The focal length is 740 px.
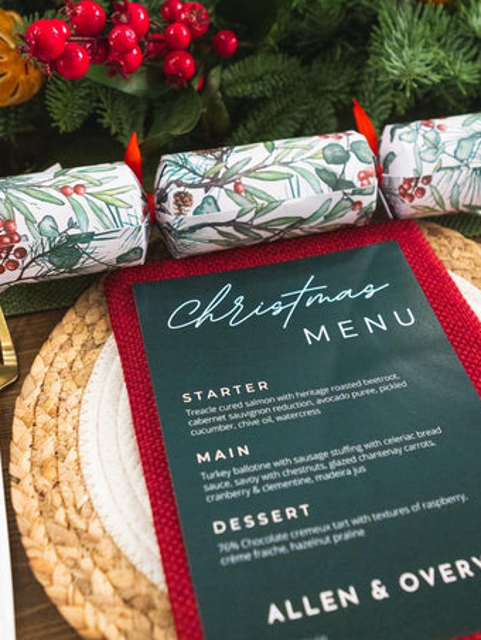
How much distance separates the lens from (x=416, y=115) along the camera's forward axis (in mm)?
714

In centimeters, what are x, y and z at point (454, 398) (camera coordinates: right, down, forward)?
(13, 5, 47)

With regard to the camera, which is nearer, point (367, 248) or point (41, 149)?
point (367, 248)

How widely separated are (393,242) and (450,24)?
0.71 feet

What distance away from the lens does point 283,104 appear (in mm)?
649

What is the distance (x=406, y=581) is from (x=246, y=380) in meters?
0.15

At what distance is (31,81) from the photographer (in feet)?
1.88

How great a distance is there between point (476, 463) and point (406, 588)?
0.30 ft

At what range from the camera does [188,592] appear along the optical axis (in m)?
0.38

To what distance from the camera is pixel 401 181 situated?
55 cm

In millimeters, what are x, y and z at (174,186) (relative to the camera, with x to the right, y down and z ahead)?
(-46, -94, 514)

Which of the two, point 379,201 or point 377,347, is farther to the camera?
point 379,201

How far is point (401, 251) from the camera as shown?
1.84 ft

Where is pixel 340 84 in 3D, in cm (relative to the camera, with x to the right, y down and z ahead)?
(9, -21, 66)

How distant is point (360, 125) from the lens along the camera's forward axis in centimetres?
57

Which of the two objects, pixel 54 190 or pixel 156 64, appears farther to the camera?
pixel 156 64

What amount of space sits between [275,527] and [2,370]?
22cm

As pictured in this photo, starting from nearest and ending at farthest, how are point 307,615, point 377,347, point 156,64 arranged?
point 307,615, point 377,347, point 156,64

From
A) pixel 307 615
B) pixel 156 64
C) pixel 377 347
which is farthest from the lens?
pixel 156 64

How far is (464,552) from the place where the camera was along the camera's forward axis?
1.29ft

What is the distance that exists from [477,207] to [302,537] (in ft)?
1.04

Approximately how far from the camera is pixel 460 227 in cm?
61

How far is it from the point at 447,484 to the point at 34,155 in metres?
0.46
